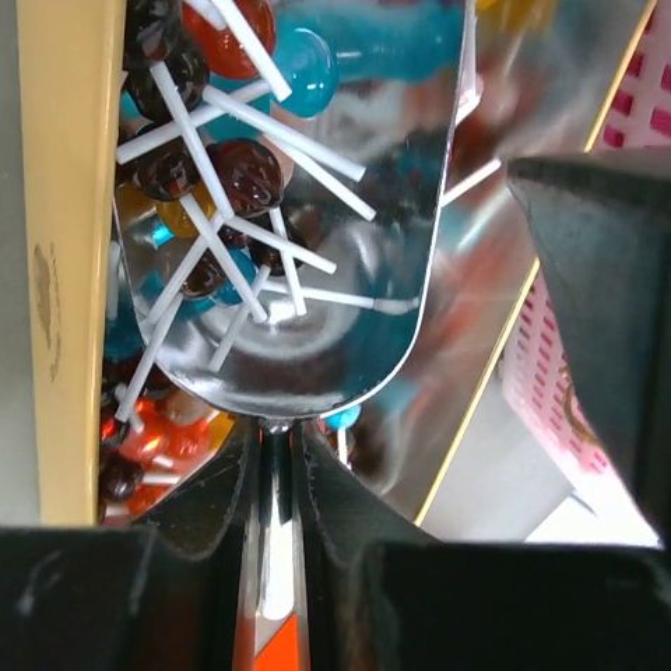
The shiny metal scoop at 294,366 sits 33 mm from the gripper's fingertips.
